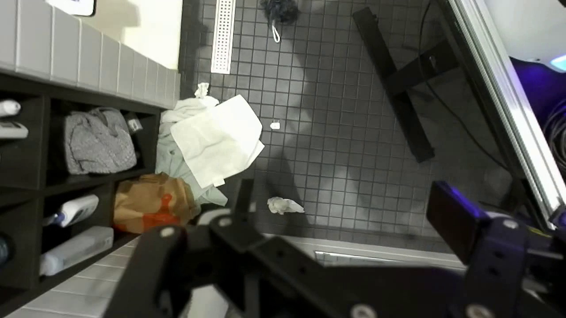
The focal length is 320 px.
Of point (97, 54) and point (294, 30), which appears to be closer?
point (97, 54)

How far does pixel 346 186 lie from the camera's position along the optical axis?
53.07 inches

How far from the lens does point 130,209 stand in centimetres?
102.1

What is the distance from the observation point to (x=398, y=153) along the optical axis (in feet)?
4.335

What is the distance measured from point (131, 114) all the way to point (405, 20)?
1032mm

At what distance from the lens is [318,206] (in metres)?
1.359

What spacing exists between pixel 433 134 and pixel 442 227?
4.197 feet

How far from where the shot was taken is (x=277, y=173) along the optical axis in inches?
52.85

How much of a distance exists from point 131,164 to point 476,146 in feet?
4.132

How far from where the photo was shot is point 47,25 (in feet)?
1.930

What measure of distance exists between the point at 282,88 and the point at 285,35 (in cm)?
20.4

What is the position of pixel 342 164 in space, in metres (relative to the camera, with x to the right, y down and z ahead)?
(0.244, 0.022, 1.337)

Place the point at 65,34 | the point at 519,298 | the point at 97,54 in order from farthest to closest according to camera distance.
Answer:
the point at 97,54 > the point at 65,34 > the point at 519,298

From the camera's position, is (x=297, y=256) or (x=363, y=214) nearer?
(x=297, y=256)

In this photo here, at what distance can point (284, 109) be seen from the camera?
4.266ft

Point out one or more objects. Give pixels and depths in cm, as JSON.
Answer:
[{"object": "tiled floor", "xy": [336, 145], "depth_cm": 132.5}]

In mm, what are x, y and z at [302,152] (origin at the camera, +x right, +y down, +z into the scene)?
(78, -29, 1330)

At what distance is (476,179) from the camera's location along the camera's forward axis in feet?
4.273
